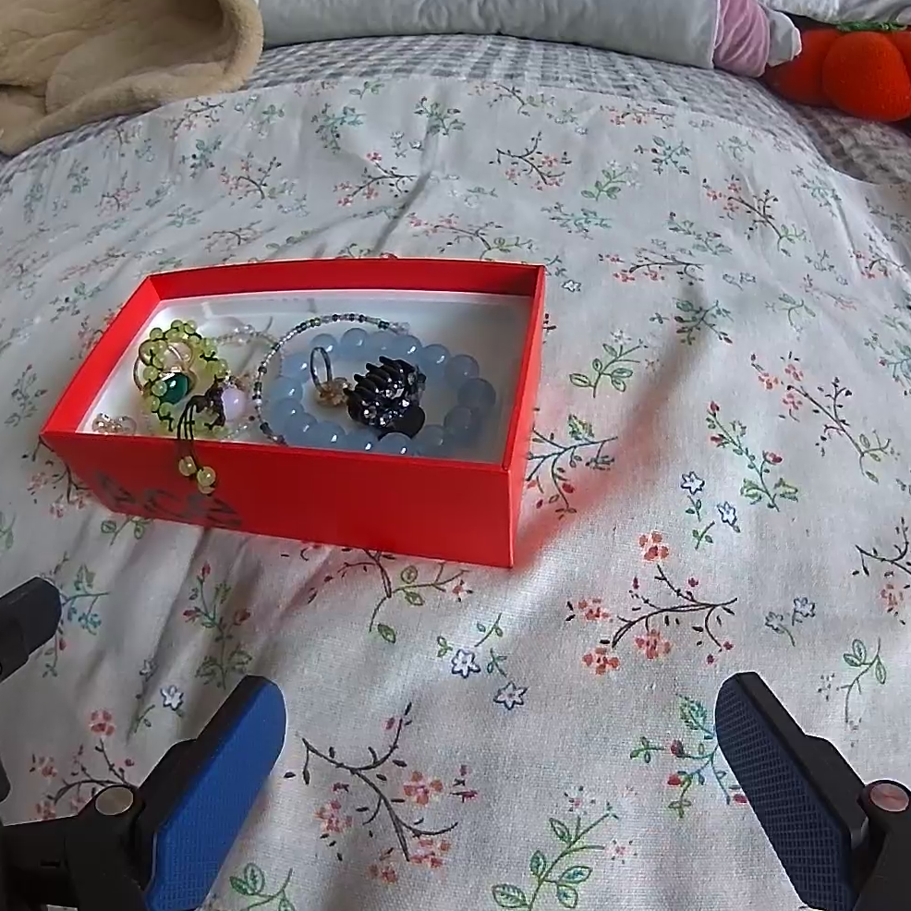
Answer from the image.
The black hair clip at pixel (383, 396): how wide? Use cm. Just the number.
2.3
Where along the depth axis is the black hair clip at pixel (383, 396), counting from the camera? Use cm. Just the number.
16.6
